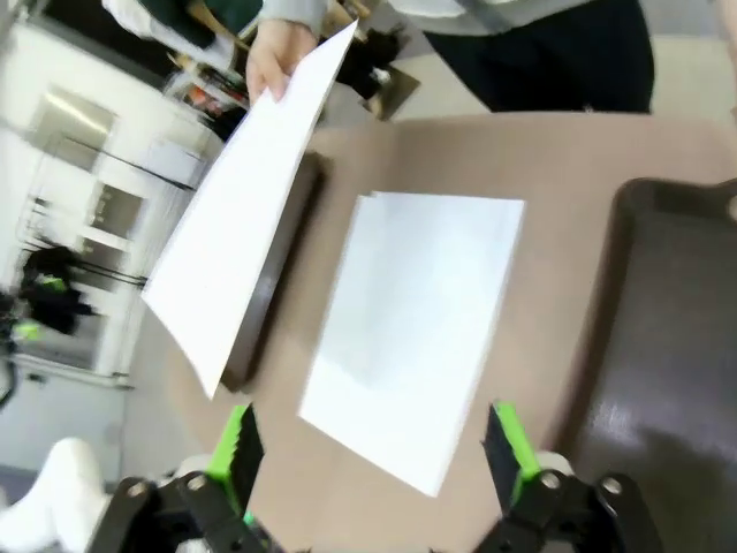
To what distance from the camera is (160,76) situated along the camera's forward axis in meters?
3.504

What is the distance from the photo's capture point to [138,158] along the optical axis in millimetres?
3561

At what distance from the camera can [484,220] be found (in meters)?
0.403

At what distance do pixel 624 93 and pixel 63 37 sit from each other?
4.591 metres

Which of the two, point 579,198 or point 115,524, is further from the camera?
point 579,198

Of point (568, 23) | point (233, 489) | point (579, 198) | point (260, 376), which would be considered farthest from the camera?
point (260, 376)

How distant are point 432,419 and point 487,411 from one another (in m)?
0.059

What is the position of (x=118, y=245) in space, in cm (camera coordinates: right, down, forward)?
(-255.1, -43.1, 361.3)

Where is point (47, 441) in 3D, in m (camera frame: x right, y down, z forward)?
(-3.492, 1.643, 3.262)

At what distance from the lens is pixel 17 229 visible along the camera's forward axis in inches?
112.54

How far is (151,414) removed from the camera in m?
3.205

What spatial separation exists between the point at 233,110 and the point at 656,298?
3071 millimetres

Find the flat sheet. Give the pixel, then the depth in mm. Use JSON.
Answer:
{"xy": [415, 330], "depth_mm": 426}

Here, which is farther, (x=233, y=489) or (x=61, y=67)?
(x=61, y=67)

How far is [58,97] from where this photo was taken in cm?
284.4

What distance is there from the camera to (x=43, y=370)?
3.231m

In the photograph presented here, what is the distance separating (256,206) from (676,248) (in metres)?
0.336

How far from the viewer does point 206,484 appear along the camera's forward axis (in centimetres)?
9.0
